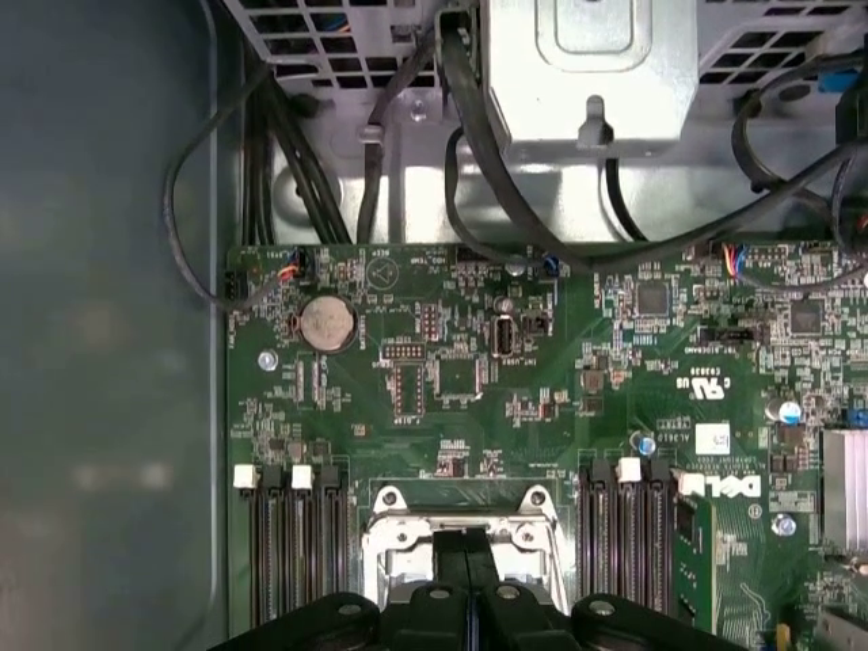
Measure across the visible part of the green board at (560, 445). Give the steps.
Real span ≈ 22.5 cm
Endpoints: (227, 434), (820, 454)
Span in pixels = sqrt((820 - 227)^2 + (454 - 434)^2) = 593 px
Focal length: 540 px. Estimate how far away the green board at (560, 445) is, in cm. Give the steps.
Depth = focal length * real span / span in pixels = 540 * 22.5 / 593 = 20.5 cm
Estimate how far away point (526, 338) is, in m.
0.20
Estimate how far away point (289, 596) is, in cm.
20.2
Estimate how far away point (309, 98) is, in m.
0.22
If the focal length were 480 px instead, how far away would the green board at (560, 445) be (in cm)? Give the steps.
Depth = focal length * real span / span in pixels = 480 * 22.5 / 593 = 18.2 cm
